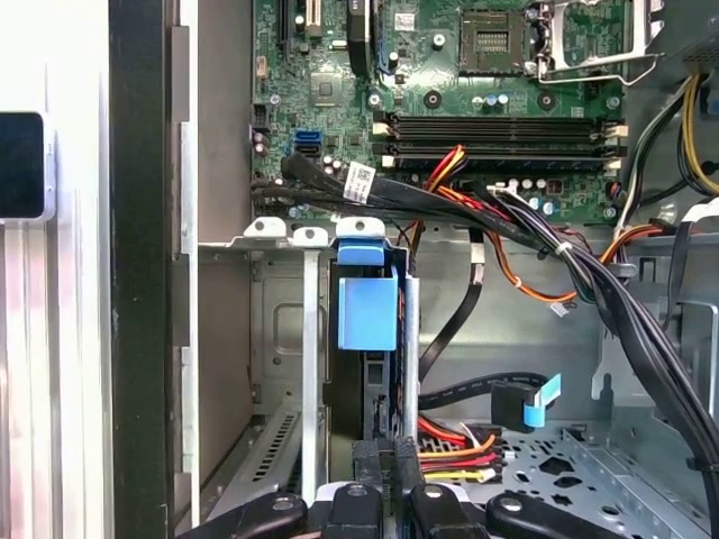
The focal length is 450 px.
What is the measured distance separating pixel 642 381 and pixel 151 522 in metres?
0.20

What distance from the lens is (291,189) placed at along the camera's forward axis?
251 mm

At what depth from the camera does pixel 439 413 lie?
12.16 inches

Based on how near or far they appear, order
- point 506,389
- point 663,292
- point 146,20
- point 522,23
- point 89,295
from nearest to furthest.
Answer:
point 146,20 < point 506,389 < point 663,292 < point 522,23 < point 89,295

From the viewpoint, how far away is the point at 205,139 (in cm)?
22.0

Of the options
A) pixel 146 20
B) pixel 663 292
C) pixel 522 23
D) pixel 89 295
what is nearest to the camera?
pixel 146 20

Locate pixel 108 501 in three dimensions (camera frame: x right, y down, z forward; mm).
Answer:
(-187, 171, 332)

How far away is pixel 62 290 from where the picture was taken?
0.32m

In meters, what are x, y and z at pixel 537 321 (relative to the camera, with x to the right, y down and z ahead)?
(0.128, 0.034, 0.316)

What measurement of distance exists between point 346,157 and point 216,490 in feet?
0.69

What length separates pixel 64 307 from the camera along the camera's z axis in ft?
1.07

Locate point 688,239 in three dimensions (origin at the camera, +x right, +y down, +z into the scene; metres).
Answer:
(0.166, -0.017, 0.221)

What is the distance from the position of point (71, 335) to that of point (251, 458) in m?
0.19

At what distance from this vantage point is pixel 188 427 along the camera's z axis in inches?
6.07

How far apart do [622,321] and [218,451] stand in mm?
213

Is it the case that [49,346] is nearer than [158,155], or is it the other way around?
[158,155]

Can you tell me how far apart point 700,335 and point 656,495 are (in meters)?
0.11

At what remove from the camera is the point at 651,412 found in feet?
0.86

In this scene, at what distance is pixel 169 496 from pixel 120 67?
0.469 feet

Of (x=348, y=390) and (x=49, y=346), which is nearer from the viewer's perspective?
(x=348, y=390)

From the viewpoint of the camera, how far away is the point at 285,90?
0.30 metres

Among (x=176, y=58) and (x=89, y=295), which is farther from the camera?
(x=89, y=295)

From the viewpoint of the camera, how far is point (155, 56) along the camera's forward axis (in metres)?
0.14
